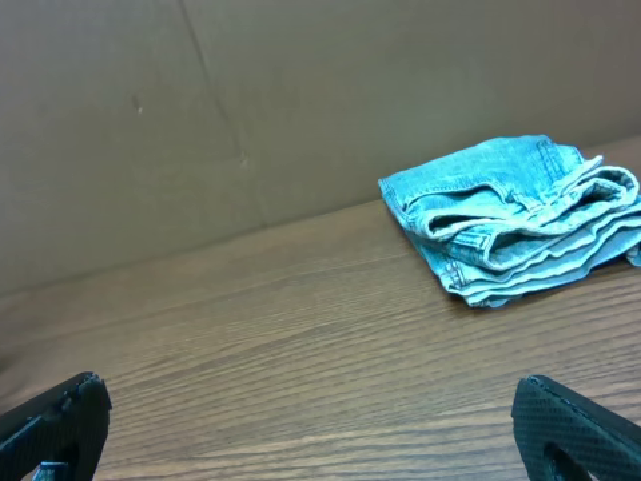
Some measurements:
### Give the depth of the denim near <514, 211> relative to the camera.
407 mm

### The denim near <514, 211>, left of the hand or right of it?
Right

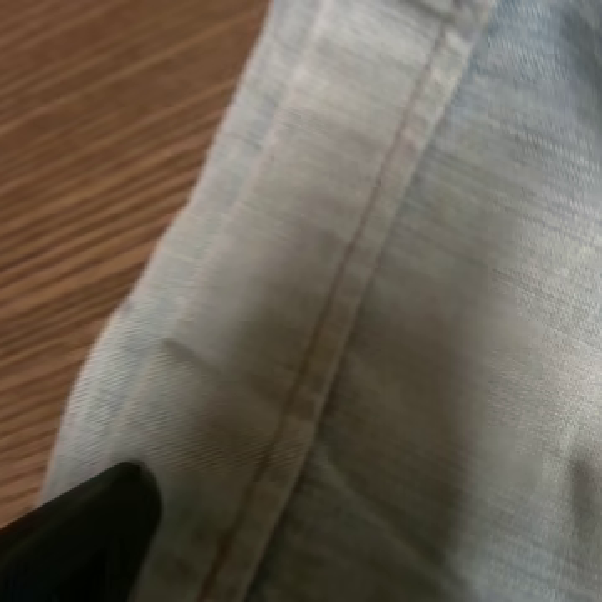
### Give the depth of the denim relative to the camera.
128 mm

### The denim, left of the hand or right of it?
Right

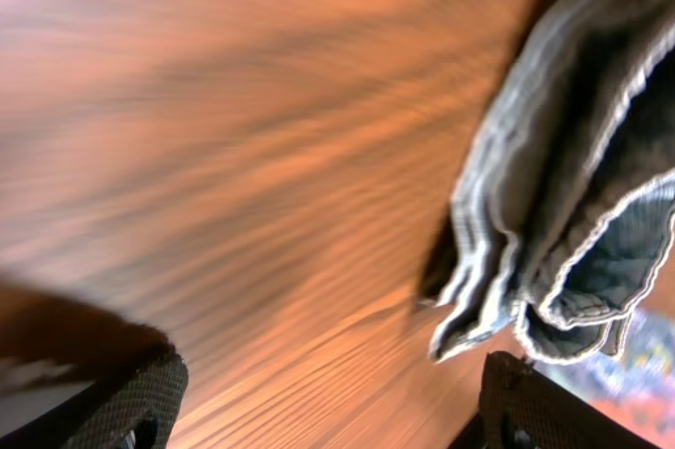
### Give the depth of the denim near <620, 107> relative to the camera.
147 mm

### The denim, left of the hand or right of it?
Right

